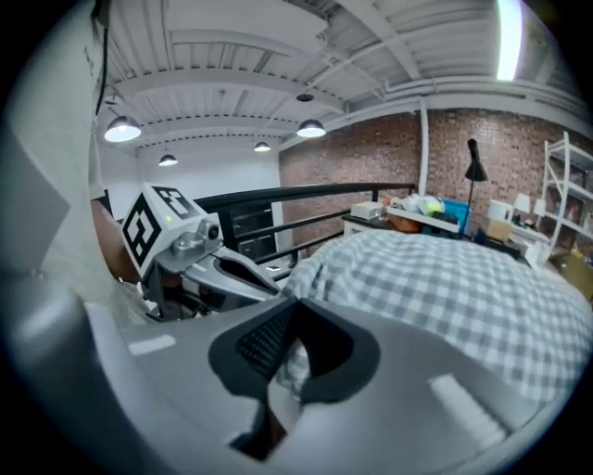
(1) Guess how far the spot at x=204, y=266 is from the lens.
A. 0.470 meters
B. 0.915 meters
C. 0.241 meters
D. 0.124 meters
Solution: D
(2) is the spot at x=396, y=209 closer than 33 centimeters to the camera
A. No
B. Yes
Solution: A
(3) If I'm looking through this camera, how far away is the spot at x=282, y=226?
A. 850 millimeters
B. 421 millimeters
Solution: A
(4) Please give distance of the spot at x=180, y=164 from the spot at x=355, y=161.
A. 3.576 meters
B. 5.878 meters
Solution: B
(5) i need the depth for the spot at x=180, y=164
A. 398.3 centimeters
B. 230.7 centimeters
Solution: A
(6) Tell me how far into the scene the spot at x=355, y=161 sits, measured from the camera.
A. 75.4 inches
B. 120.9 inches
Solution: B
